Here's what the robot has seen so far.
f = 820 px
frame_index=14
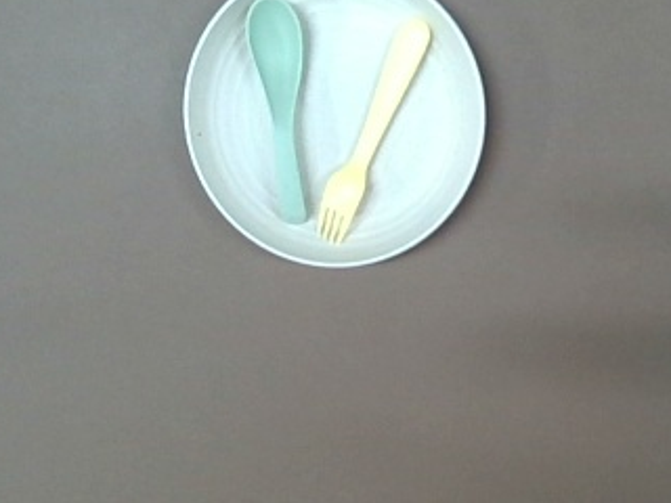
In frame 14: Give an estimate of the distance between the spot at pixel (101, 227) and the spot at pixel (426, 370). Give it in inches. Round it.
10 inches
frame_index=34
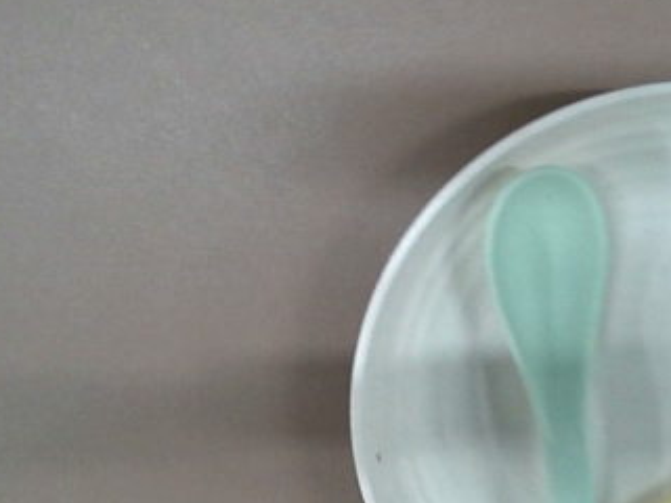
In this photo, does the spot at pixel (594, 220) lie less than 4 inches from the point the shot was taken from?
nope
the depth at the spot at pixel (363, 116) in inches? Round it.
10 inches
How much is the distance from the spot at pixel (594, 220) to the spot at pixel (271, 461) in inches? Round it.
5 inches
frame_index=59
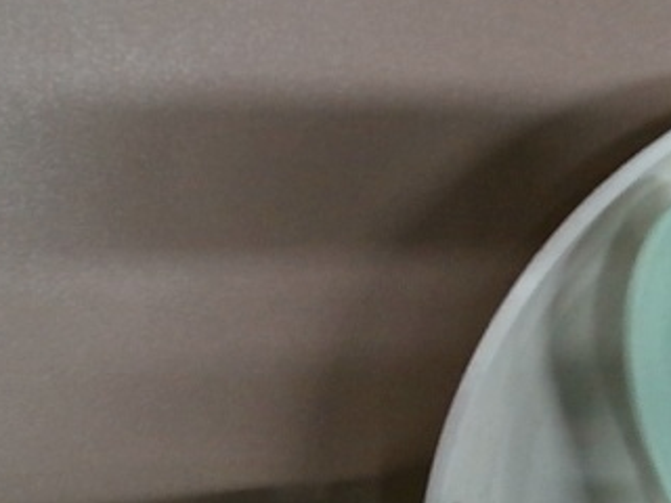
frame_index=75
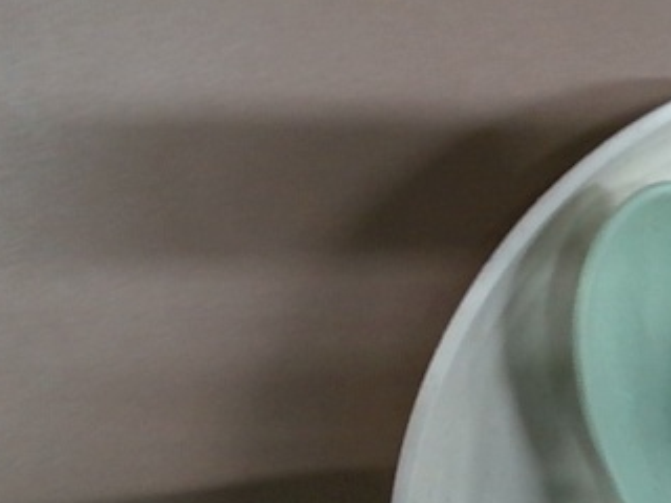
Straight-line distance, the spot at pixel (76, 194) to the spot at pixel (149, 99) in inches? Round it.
1 inch
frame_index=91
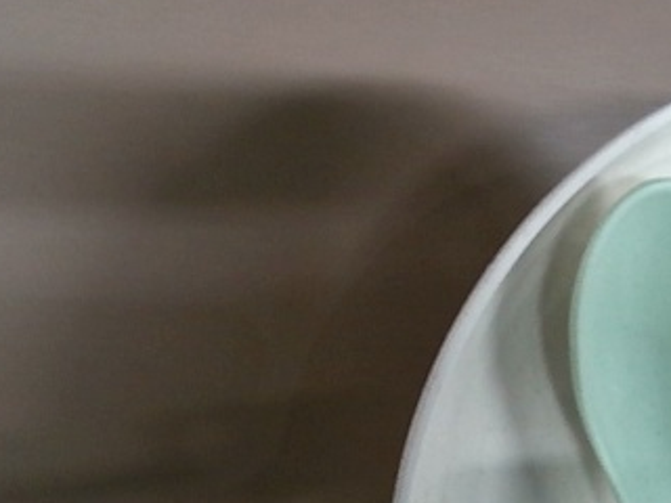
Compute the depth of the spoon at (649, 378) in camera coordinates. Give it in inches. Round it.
7 inches
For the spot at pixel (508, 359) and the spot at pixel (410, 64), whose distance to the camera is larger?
the spot at pixel (410, 64)
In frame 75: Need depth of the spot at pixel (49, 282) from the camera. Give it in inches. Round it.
7 inches
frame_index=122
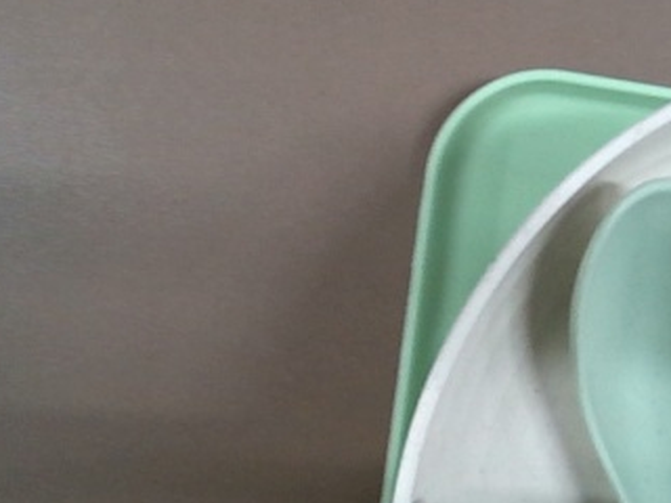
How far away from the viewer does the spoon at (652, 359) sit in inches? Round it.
7 inches
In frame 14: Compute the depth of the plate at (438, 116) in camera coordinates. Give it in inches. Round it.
22 inches
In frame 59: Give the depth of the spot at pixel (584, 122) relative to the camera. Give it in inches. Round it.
6 inches
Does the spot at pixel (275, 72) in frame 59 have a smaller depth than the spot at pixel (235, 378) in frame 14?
yep
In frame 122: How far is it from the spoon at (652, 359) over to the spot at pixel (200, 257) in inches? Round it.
5 inches
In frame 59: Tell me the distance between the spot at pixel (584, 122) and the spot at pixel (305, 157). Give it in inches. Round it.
2 inches
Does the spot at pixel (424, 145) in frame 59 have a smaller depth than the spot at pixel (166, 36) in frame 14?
yep
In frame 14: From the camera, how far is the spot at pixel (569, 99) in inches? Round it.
21 inches
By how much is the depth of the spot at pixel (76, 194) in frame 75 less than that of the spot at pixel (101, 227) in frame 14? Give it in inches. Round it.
17 inches
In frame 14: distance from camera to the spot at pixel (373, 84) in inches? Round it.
22 inches
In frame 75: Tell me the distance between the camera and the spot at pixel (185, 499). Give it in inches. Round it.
7 inches
